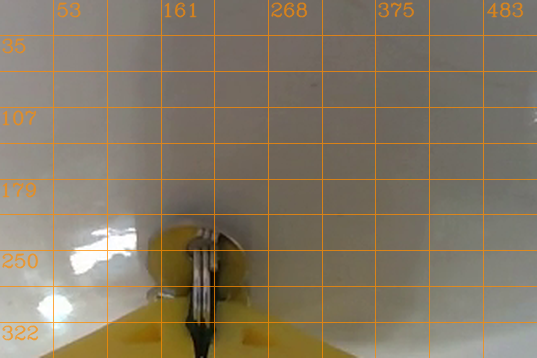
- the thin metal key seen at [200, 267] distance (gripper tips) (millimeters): 13
